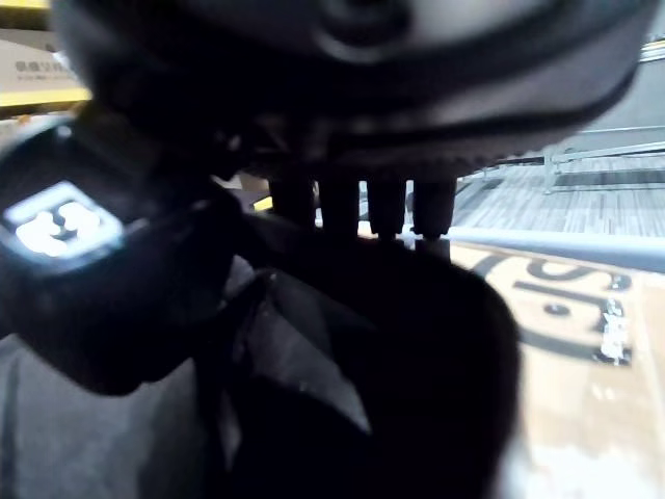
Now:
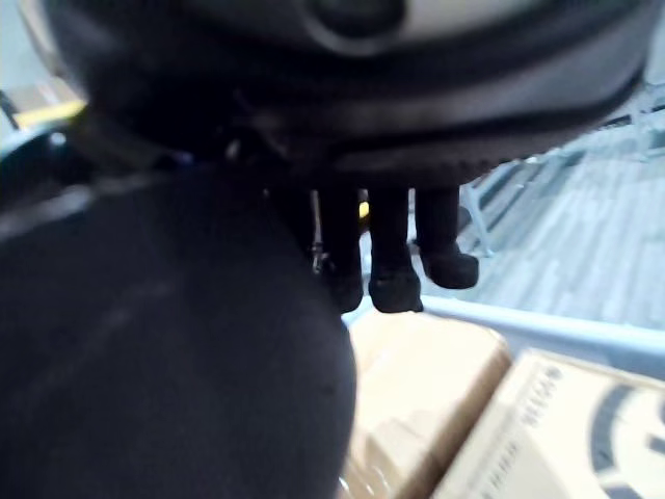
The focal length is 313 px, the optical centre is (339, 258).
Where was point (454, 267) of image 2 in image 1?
moved
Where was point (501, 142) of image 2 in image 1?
on the gripper
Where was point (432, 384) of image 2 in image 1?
hidden
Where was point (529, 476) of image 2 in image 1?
hidden
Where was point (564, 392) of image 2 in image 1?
hidden
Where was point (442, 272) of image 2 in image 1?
moved
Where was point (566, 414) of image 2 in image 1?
hidden
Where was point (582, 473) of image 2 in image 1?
hidden
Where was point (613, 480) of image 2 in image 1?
hidden
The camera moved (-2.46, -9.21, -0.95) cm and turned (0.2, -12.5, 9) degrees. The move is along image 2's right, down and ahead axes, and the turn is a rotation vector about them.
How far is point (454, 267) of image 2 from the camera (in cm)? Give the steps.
Match in image 1: it moved, so can't triangulate
Estimated depth: about 11.1 cm
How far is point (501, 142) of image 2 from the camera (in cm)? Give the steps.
Match in image 1: it moves with the camera, so can't triangulate
Estimated depth: about 5.8 cm
